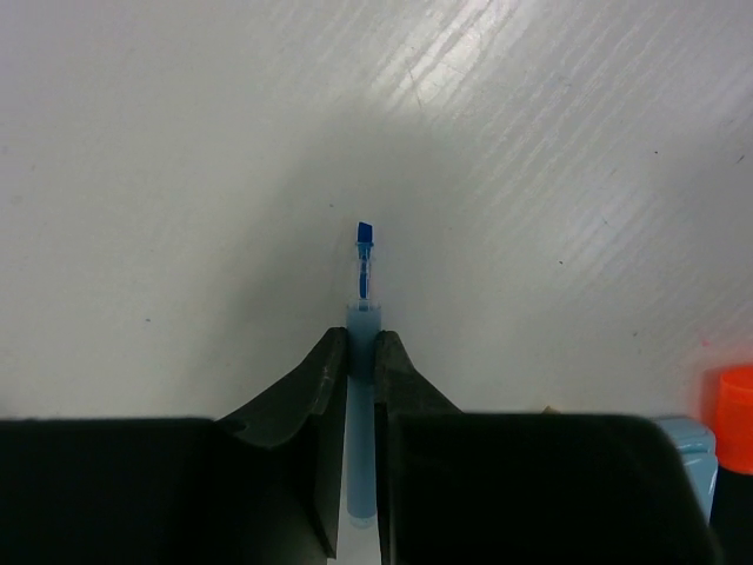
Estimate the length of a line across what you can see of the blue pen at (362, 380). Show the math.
True size ≈ 10.7 cm
Opposite edges: (361, 525), (364, 221)
Apparent size = sqrt((364 - 361)^2 + (525 - 221)^2) = 304 px
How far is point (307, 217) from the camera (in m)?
0.144
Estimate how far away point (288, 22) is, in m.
0.128
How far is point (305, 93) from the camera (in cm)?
13.4
